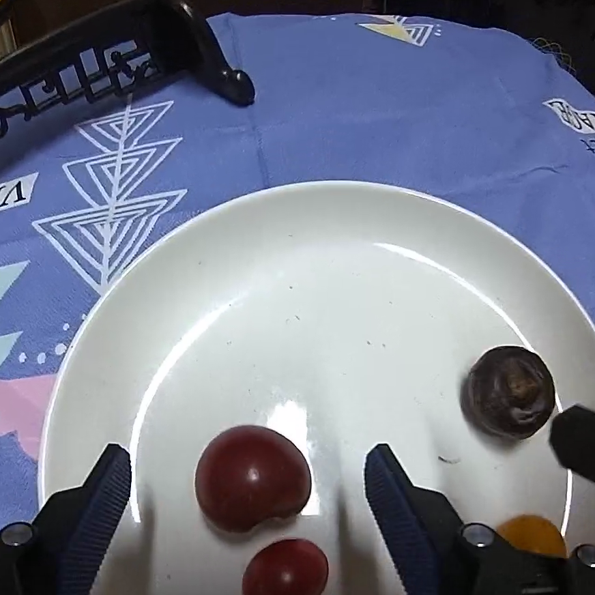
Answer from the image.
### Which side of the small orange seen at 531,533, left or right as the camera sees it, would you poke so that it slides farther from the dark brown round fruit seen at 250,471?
Left

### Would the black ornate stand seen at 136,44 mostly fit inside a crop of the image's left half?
Yes

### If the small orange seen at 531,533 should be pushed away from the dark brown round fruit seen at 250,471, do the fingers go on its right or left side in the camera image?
Left

